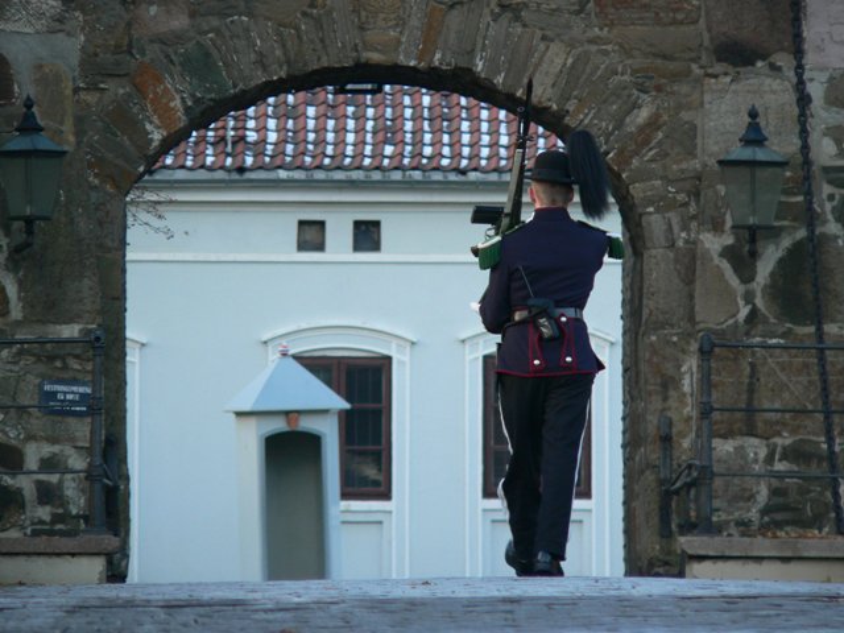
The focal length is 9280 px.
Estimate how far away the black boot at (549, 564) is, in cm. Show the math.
Edges: (531, 570), (563, 570)
Actual size ≈ 14.3 cm
Size in pixels = 563 − 531 = 32 px
Distance = focal length × actual size ÷ size in pixels = 9280 × 14.3 ÷ 32 = 4147.0 cm
